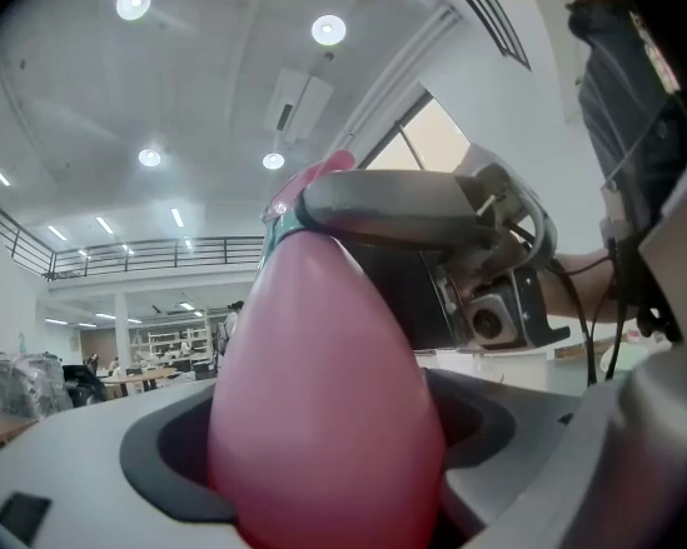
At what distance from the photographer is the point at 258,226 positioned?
4.396 meters

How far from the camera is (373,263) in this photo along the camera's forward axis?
10.3 cm

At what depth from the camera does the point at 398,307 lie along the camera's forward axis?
0.093 m

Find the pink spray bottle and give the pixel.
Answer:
(328, 418)

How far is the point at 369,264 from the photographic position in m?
0.105

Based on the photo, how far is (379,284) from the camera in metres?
0.101

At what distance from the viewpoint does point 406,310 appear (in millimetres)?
90
